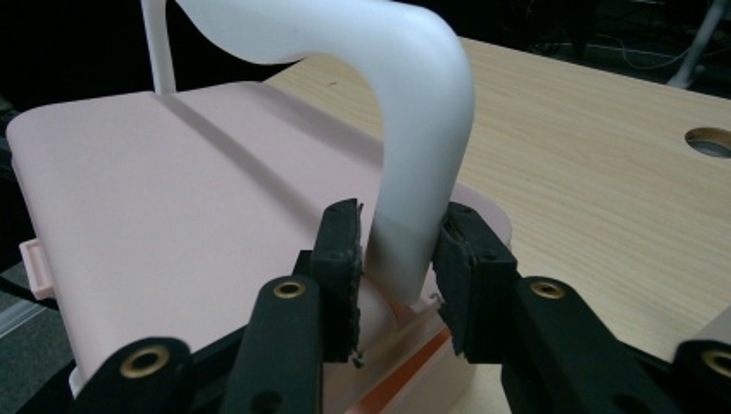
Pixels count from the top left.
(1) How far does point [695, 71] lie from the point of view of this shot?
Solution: 1436 millimetres.
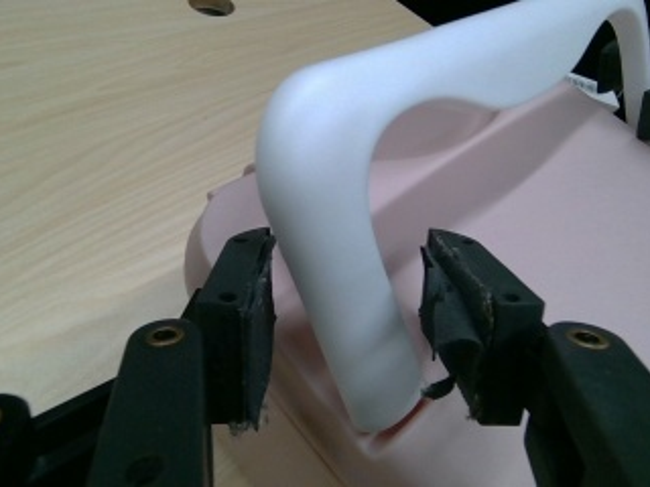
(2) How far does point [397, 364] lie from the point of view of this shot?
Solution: 90 millimetres.
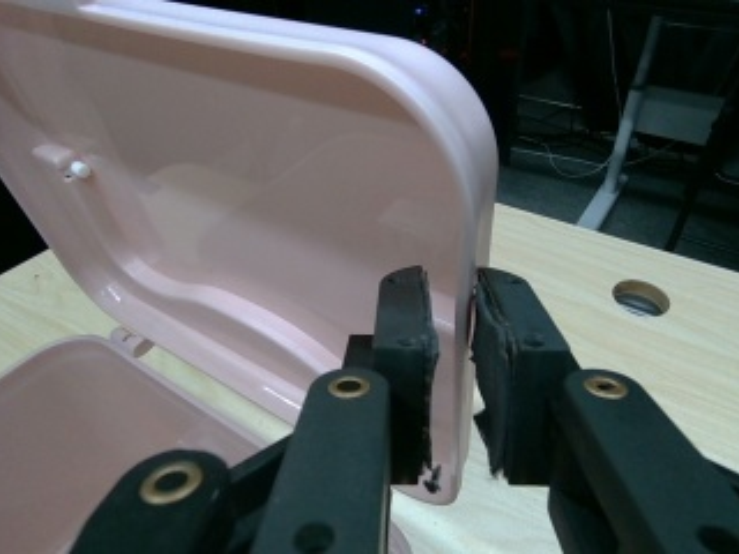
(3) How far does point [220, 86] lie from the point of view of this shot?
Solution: 160 millimetres.
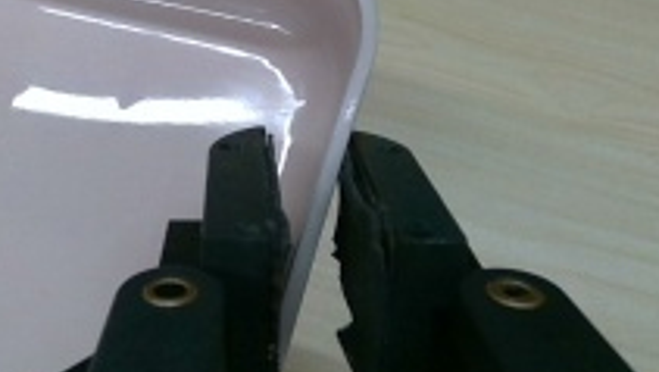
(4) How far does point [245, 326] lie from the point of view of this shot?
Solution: 77 millimetres.
